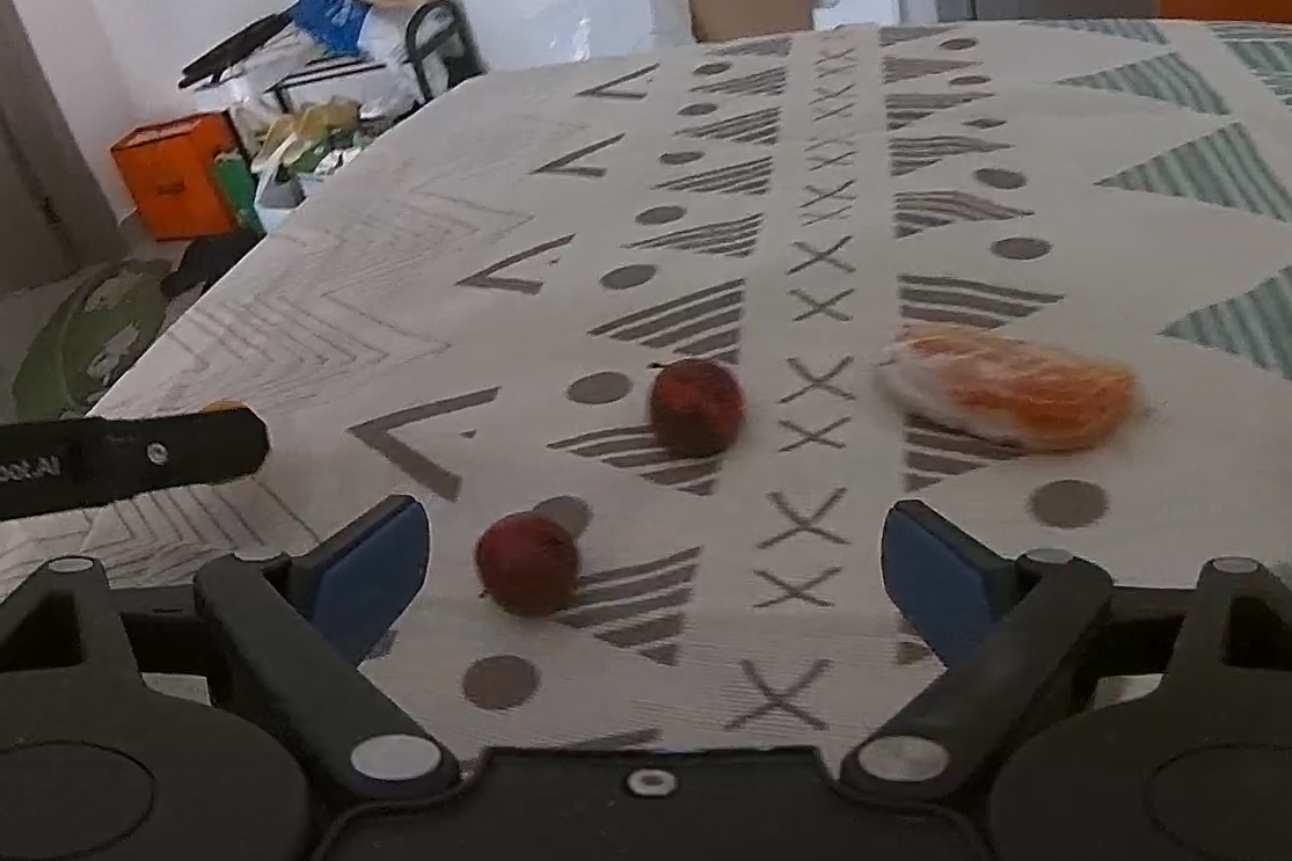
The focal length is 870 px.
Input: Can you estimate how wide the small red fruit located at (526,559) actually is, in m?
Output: Around 0.023 m.
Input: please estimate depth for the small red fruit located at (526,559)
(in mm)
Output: Around 187 mm.
